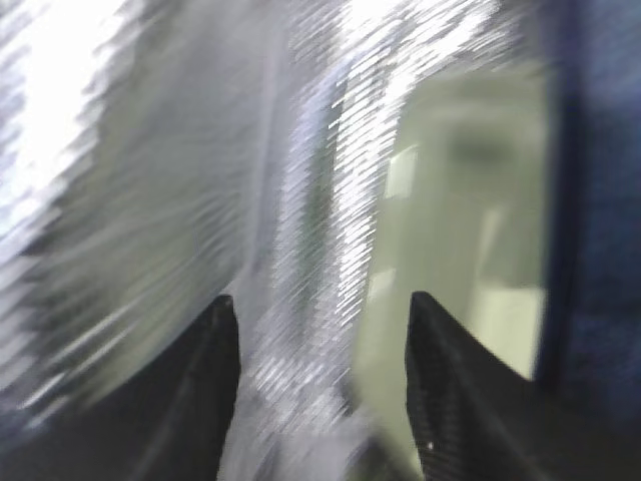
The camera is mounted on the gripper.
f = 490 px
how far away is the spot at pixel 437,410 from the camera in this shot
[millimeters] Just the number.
92
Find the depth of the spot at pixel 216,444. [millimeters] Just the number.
100
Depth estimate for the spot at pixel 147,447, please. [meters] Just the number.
0.062
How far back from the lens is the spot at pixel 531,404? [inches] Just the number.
2.9
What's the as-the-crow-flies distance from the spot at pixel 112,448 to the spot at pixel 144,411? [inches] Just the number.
0.4
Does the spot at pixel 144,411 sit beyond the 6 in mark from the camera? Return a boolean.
false
